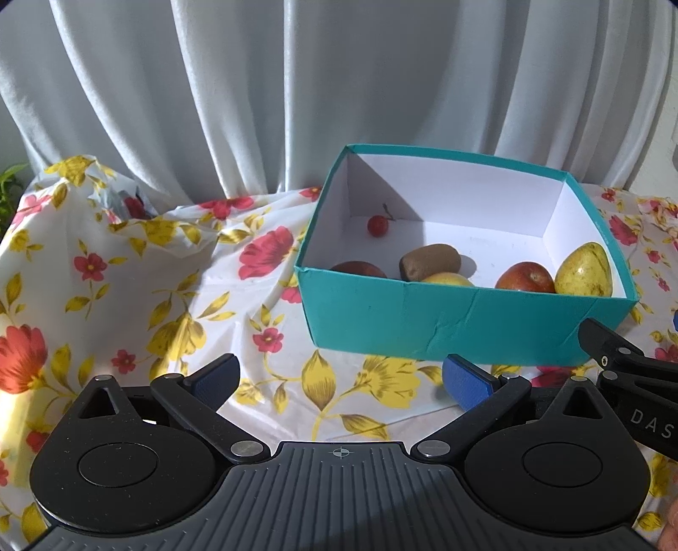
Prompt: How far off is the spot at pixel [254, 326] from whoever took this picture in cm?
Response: 31.1 centimeters.

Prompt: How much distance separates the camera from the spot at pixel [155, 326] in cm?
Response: 32.3 centimeters.

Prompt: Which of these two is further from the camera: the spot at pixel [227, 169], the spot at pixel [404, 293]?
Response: The spot at pixel [227, 169].

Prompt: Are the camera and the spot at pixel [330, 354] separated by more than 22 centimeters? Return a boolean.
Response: True

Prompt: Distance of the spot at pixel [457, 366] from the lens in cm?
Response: 12.3 centimeters.

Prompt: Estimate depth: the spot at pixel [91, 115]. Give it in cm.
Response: 31.5 centimeters.

